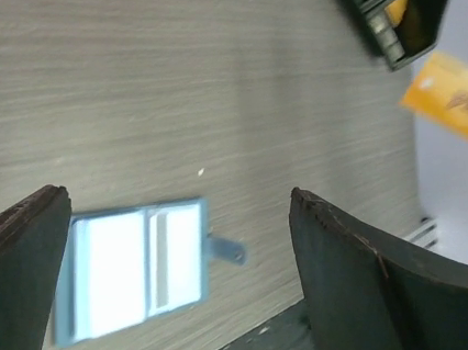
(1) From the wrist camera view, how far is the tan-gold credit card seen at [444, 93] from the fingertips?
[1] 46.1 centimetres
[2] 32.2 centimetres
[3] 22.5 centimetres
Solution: 2
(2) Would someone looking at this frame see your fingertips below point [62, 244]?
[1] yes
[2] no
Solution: 2
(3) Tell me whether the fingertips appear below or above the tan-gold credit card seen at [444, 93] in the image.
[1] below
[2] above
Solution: 1
